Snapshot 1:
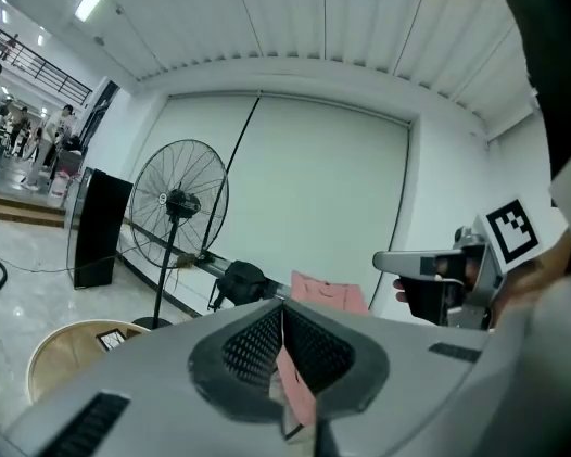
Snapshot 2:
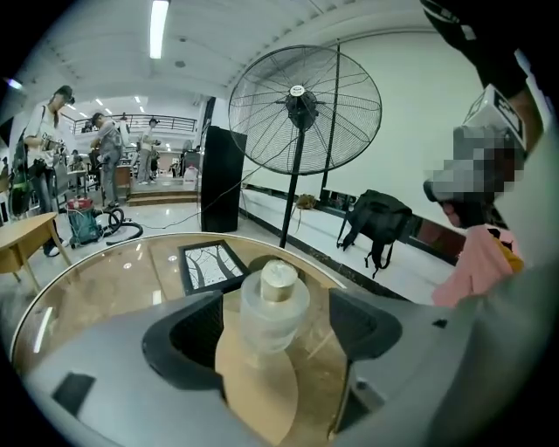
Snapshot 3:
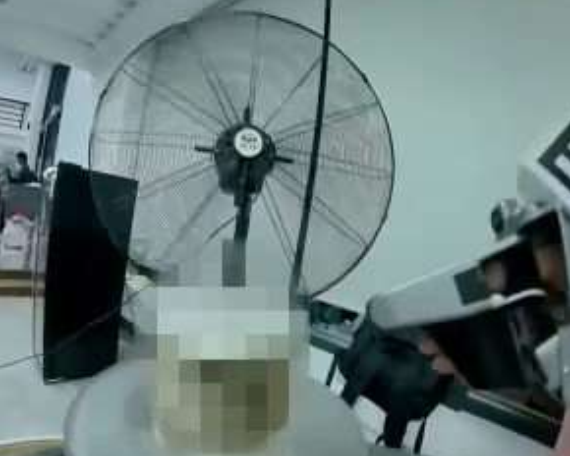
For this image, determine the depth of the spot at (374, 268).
approx. 1.35 m
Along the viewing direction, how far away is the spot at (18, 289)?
approx. 2.11 m
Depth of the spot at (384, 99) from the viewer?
approx. 1.41 m
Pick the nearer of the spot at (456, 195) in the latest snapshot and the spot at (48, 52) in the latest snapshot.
the spot at (456, 195) in the latest snapshot
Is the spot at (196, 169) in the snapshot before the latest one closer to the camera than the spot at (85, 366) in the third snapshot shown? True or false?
false
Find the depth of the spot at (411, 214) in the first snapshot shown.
approx. 1.20 m
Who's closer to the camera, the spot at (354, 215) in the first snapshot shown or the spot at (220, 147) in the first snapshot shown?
the spot at (354, 215) in the first snapshot shown
